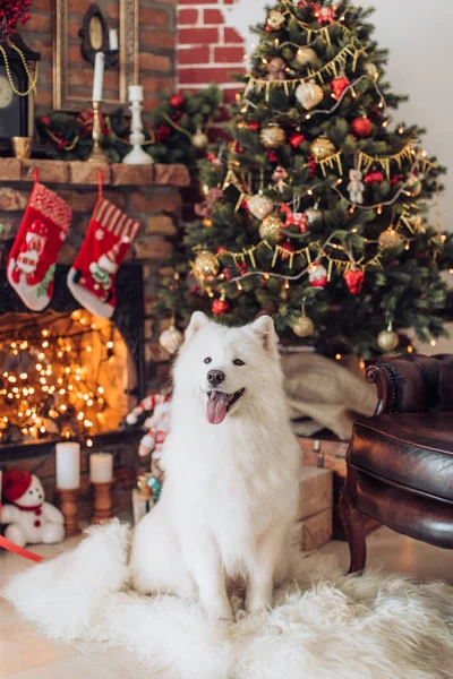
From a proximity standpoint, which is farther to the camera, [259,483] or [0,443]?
[0,443]

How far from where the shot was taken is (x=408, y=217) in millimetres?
3643

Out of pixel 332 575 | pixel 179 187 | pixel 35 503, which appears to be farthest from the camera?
pixel 179 187

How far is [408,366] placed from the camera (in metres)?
2.92

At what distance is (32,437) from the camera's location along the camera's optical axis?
3.76 metres

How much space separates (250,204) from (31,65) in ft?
3.63

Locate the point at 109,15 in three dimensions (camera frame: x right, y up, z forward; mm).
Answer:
(-559, 1546, 4051)

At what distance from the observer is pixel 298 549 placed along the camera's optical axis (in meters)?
3.05

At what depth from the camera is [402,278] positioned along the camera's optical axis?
11.5 feet

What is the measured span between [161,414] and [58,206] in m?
0.98

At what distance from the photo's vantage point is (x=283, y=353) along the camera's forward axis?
4051 mm

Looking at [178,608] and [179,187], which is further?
[179,187]

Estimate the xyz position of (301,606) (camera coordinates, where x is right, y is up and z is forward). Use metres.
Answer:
(0.23, -0.80, 2.54)

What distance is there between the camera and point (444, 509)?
2477 millimetres

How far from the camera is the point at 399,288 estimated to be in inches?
139

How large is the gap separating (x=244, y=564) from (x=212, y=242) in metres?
1.64

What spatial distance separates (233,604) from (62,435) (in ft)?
4.81

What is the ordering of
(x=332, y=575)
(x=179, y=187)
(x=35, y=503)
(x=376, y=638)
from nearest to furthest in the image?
(x=376, y=638) < (x=332, y=575) < (x=35, y=503) < (x=179, y=187)

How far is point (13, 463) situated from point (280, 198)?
1.60 meters

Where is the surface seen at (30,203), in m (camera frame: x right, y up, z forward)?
(-0.81, 0.56, 3.51)

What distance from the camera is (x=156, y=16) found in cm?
423

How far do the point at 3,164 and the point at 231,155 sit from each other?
96cm

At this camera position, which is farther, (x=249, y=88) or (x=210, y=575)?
(x=249, y=88)
